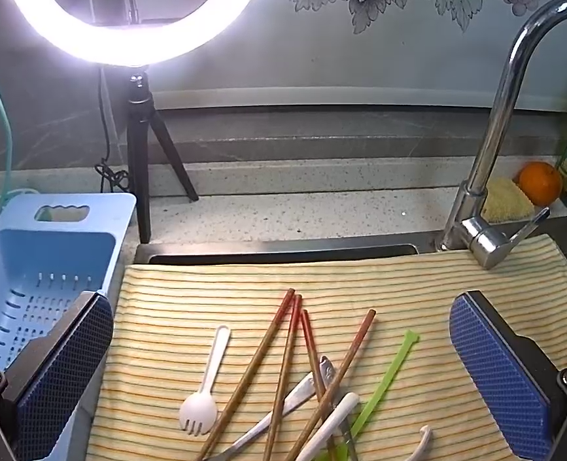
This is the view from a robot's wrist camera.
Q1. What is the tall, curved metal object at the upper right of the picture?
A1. It is a kitchen faucet.

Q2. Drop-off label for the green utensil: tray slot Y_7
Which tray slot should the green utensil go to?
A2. The green utensil should go to tray slot Y_7.

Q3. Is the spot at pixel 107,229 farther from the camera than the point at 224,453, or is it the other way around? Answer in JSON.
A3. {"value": "spot at pixel 107,229"}

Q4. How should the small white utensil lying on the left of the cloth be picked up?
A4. Gently, by its handle

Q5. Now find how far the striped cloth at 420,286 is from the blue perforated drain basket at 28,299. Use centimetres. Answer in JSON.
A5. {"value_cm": 45.1}

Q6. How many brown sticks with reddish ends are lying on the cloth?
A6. Four sticks

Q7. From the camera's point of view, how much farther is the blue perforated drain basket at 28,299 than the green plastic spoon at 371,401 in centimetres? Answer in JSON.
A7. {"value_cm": 8.8}

